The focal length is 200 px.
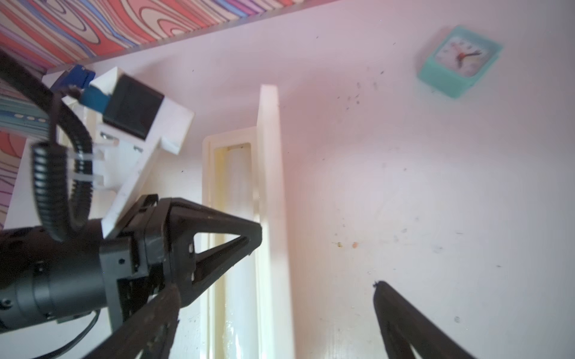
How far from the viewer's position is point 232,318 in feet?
0.980

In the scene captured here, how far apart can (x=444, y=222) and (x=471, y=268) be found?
5.6 cm

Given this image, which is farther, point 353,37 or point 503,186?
point 353,37

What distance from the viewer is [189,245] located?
149 mm

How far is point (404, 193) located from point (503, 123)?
0.495 feet

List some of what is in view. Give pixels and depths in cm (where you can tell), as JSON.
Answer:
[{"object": "teal clock", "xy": [460, 60], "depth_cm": 27.2}, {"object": "roll", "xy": [237, 202]}]

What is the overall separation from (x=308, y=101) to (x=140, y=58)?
0.411 meters

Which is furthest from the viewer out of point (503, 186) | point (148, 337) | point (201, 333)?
point (201, 333)

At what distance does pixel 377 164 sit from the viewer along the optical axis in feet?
0.961

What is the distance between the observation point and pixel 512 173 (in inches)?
9.93

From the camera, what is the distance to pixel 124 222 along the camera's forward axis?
0.132 meters

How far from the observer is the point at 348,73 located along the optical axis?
33.2 cm

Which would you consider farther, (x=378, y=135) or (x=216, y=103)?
(x=216, y=103)

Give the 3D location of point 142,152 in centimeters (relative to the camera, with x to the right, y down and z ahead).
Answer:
(-9.4, -1.7, 13.7)

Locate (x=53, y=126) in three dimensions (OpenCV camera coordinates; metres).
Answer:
(-0.111, -0.024, 0.099)

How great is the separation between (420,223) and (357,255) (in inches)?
3.62

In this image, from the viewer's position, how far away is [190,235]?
0.150m

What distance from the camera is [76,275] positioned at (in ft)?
0.417
